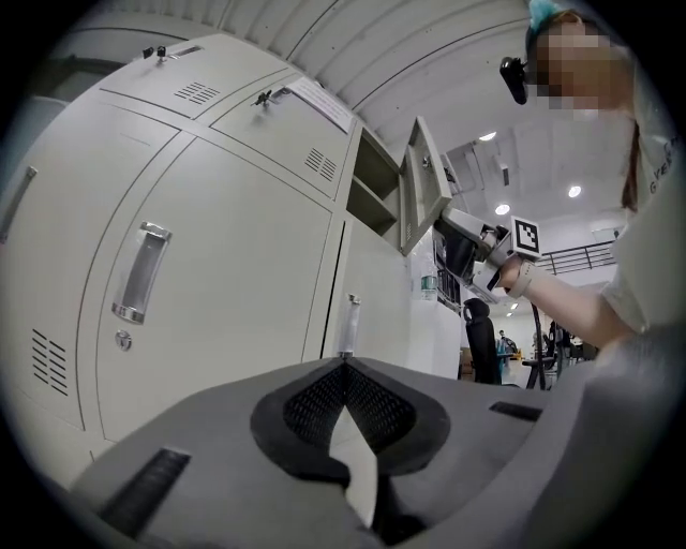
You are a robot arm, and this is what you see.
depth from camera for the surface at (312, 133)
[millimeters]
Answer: The camera is 296 millimeters from the surface at (312, 133).
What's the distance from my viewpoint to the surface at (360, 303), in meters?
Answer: Roughly 0.308 meters from the viewpoint.
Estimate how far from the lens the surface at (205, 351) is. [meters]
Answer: Around 0.139 meters.
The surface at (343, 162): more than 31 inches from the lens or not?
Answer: no
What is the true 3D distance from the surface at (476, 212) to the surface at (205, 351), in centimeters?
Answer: Roughly 639.0 centimeters.
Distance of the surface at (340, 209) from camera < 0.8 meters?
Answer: yes
